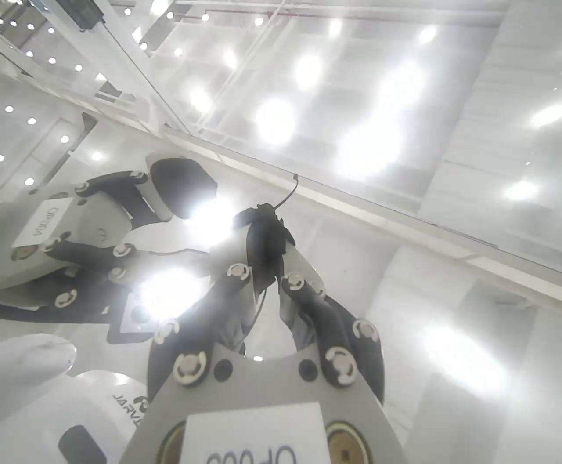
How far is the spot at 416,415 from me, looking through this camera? 16.7 ft.
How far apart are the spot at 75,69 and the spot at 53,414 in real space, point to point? 31.9 ft.
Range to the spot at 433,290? 16.6 ft.
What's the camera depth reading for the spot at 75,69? 19.9 ft.
